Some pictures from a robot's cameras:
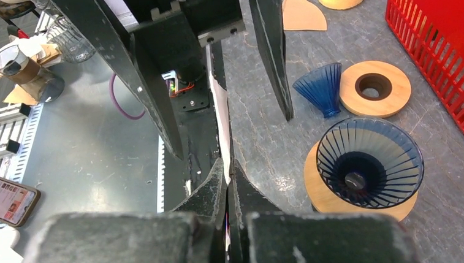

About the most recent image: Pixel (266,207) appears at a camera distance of 8 cm.
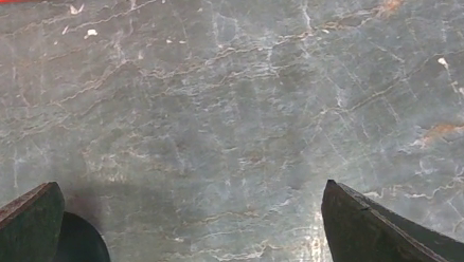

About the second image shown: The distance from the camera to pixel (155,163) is 35 cm.
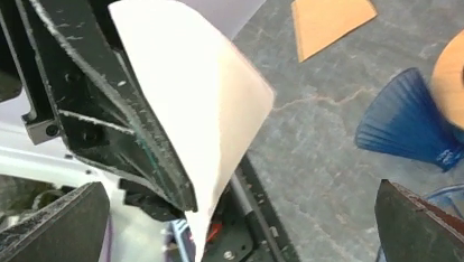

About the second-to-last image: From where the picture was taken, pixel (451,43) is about 34 cm away.
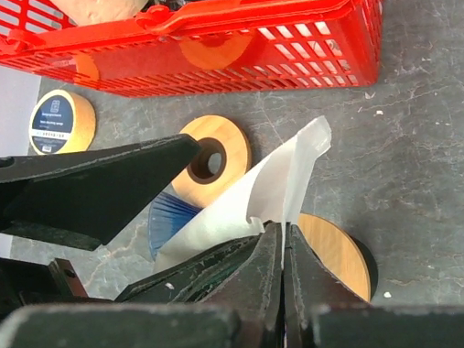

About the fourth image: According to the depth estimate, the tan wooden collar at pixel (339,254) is 30 cm from the camera.
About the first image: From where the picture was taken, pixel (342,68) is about 54 cm away.
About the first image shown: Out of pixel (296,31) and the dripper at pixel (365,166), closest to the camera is the dripper at pixel (365,166).
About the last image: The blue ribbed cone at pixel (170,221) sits 49 cm from the camera.
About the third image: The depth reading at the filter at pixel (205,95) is 16 cm.
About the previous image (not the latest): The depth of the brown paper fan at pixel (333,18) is 63 cm.
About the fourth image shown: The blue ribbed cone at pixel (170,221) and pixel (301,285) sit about 41 cm from each other.
